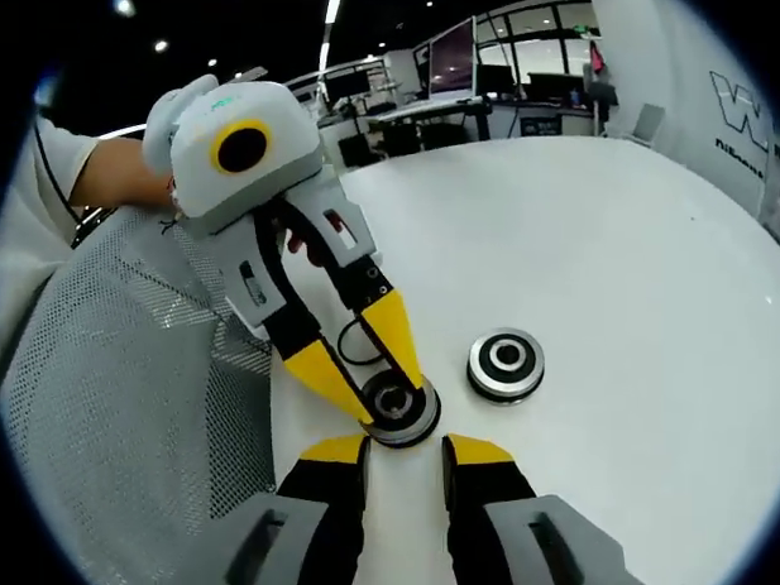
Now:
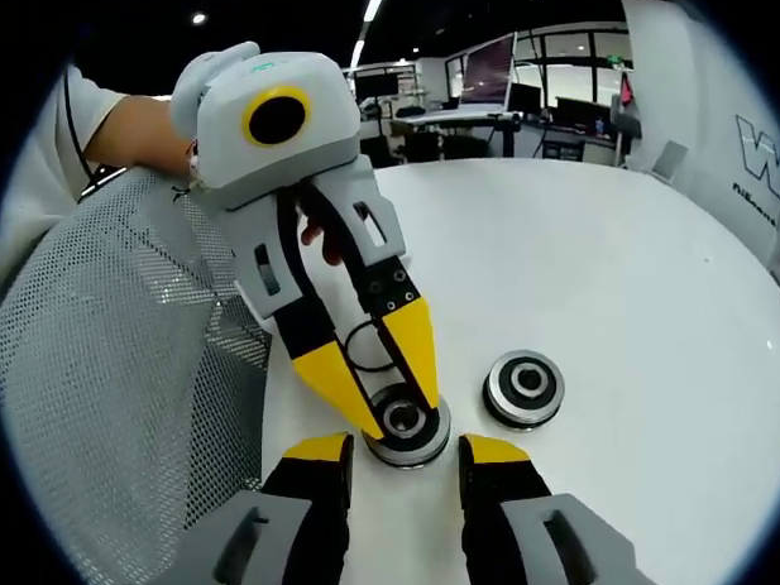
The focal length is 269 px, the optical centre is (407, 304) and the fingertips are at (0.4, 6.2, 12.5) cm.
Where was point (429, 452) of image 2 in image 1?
[419, 428]
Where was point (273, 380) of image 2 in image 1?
[276, 385]
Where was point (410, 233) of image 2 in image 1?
[388, 228]
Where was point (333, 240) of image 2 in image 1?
[313, 247]
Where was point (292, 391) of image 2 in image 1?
[292, 391]
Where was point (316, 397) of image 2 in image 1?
[312, 394]
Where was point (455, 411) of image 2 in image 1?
[441, 390]
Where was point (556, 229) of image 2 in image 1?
[533, 206]
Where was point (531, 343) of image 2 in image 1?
[508, 318]
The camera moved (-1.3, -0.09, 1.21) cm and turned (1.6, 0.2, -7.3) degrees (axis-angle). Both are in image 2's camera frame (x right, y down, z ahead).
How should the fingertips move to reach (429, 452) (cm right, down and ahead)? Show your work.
Match in image 1: (419, 428)
Lens distortion: too large to triangulate
Estimated depth: about 10.4 cm
Right of the camera: about 1.0 cm
Down from the camera: about 6.4 cm
From the fingertips = (right, down, depth) - fingertips = (1.0, 6.4, 10.4) - (0.4, 6.2, 12.5) = (0.6, 0.2, -2.1) cm
Between the fingers? yes
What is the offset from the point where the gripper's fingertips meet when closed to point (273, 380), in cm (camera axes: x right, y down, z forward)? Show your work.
Match in image 1: (276, 385)
Lens distortion: too large to triangulate
Estimated depth: about 15.7 cm
Right of the camera: about -8.8 cm
Down from the camera: about 5.0 cm
From the fingertips = (right, down, depth) - fingertips = (-8.8, 5.0, 15.7) - (0.4, 6.2, 12.5) = (-9.2, -1.2, 3.2) cm
Between the fingers? no
